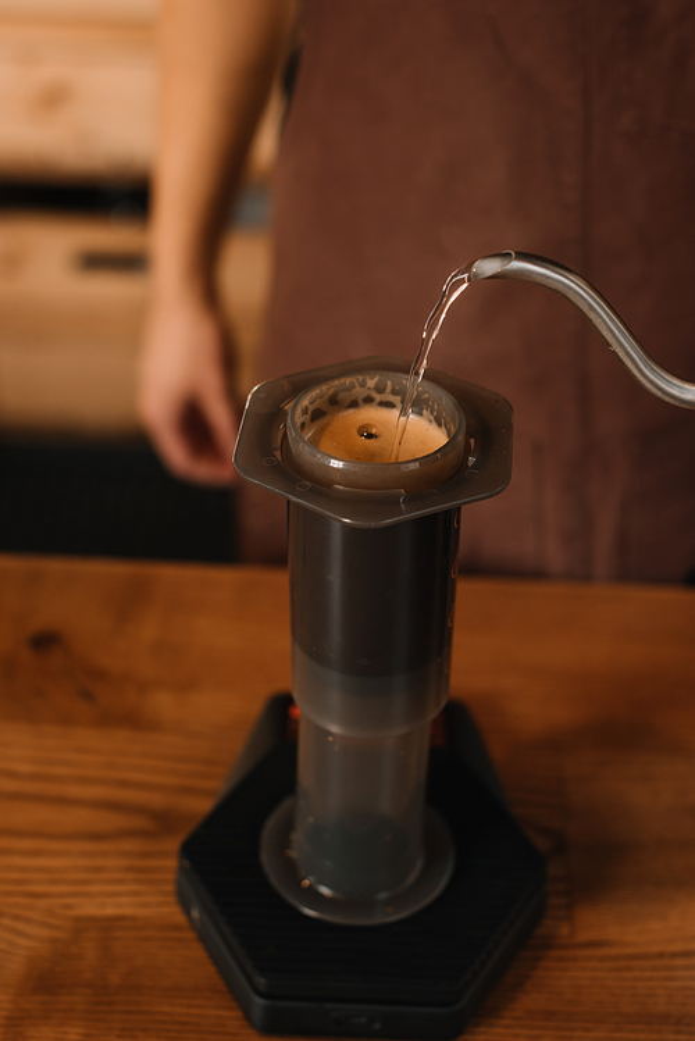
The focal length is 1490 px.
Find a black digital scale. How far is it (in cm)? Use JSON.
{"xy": [364, 956], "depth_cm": 62.6}
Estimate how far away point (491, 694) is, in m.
0.780
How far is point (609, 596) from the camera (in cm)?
84.7
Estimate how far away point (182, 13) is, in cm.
92.4
